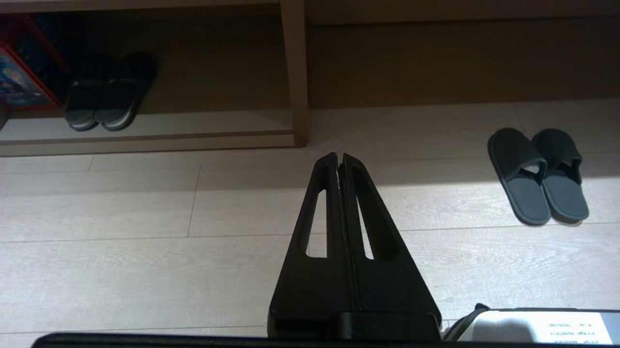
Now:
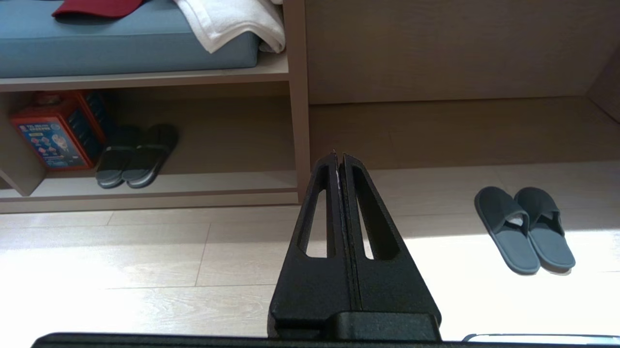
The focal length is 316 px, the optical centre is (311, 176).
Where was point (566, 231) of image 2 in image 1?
[584, 179]
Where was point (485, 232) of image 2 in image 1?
[496, 179]
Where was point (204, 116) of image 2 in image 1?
[185, 41]
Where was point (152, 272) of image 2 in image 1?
[142, 222]
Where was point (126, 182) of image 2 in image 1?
[101, 124]
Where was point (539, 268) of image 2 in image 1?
[549, 219]
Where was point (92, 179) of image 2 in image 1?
[62, 120]
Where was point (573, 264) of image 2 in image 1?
[586, 215]
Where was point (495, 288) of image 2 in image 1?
[501, 239]
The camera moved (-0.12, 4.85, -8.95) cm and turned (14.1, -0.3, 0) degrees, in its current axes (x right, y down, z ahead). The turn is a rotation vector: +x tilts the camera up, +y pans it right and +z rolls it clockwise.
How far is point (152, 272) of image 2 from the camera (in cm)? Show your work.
Match in image 1: (142, 222)
Lens distortion: small
Without the rotation = (142, 222) rotated by (-14.1, 0.3, 0) degrees = (132, 306)
Parallax in y = 306 - 272 = 34 px
Pixels from centre = 306 - 176 = 130 px
Depth = (focal length × move down - pixels from centre × move ahead) / parallax = (316 × 4.85 - 130 × (-8.95)) / 34 = (1532.6 - (-1163.5)) / 34 = 2696.1 / 34 = 79.3 cm
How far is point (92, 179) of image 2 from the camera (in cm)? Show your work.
Match in image 1: (62, 120)
Lens distortion: small
Without the rotation = (62, 120) rotated by (-14.1, 0.3, 0) degrees = (68, 198)
Parallax in x = 68 - 92 = -24 px
Pixels from centre = 68 - 311 = -243 px
Depth = (focal length × move right - pixels from centre × move ahead) / parallax = (316 × (-0.12) - (-243) × (-8.95)) / (-24) = (-37.92 - 2174.85) / (-24) = -2212.77 / (-24) = 92.2 cm
